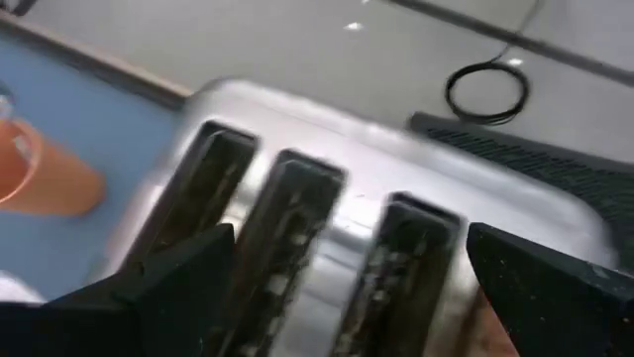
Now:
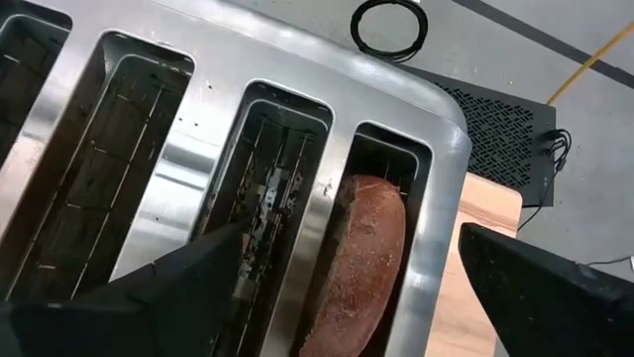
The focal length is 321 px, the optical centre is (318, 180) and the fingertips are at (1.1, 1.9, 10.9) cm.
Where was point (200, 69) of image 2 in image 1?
[355, 181]
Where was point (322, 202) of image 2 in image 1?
[461, 295]
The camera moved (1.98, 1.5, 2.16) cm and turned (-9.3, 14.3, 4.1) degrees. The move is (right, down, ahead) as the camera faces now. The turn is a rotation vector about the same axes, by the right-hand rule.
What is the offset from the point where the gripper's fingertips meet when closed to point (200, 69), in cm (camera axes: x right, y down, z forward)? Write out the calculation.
In image 1: (355, 181)
Lens distortion: small
Corrected for the turn = (355, 181) rotated by (9.3, -14.3, -4.1) degrees = (272, 128)
Disparity in x = 272 - 200 = 72 px
Pixels from centre = 272 - 318 = -46 px
Depth = (focal length × move right - pixels from centre × move ahead) / disparity = (321 × 1.98 - (-46) × 2.16) / 72 = (635.58 - (-99.36)) / 72 = 734.94 / 72 = 10.2 cm
Right of the camera = (x - centre x) × depth / focal length = (200 - 318) × 10.2 / 321 = -3.7 cm
Down from the camera = (y - centre y) × depth / focal length = (69 - 180) × 10.2 / 321 = -3.5 cm
Offset = (right, down, depth) - fingertips = (-3.7, -3.5, 10.2) - (1.1, 1.9, 10.9) = (-4.8, -5.4, -0.7) cm
Between the fingers? no
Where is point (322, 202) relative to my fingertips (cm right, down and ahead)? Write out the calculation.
In image 1: (461, 295)
Lens distortion: small
Corrected for the turn = (461, 295) rotated by (9.3, -14.3, -4.1) degrees = (374, 226)
Disparity in x = 374 - 322 = 52 px
Pixels from centre = 374 - 318 = 56 px
Depth = (focal length × move right - pixels from centre × move ahead) / disparity = (321 × 1.98 - 56 × 2.16) / 52 = (635.58 - 120.96) / 52 = 514.62 / 52 = 9.9 cm
Right of the camera = (x - centre x) × depth / focal length = (322 - 318) × 9.9 / 321 = 0.1 cm
Down from the camera = (y - centre y) × depth / focal length = (202 - 180) × 9.9 / 321 = 0.7 cm
Offset = (right, down, depth) - fingertips = (0.1, 0.7, 9.9) - (1.1, 1.9, 10.9) = (-1.0, -1.2, -1.0) cm
Between the fingers? maybe
